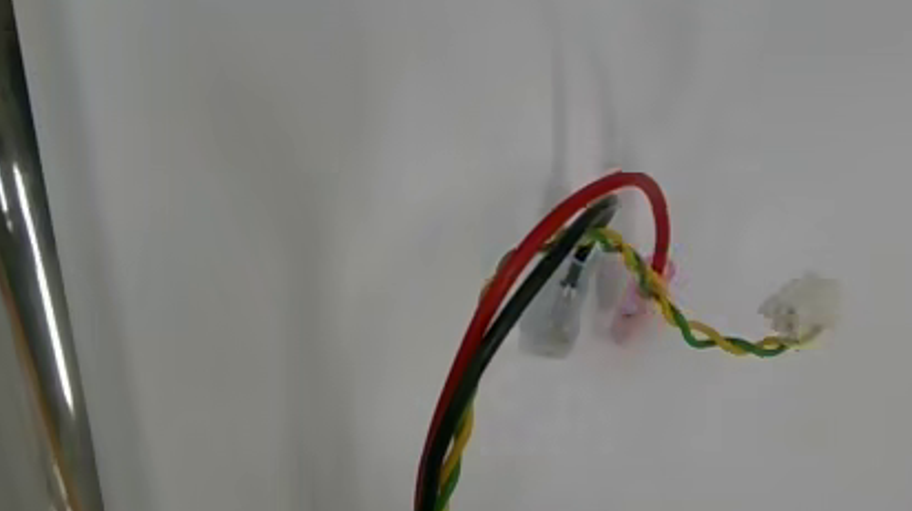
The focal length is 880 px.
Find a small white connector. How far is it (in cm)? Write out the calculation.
Pixel: (804, 308)
Edge pixels: (774, 331), (838, 283)
Apparent size = √((838 - 774)² + (331 - 283)²) = 80 px
Real size ≈ 1.3 cm
Depth = focal length × real size / apparent size = 880 × 1.3 / 80 = 14.3 cm
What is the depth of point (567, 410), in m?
0.153
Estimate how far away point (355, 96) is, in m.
0.132
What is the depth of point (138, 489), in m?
0.158
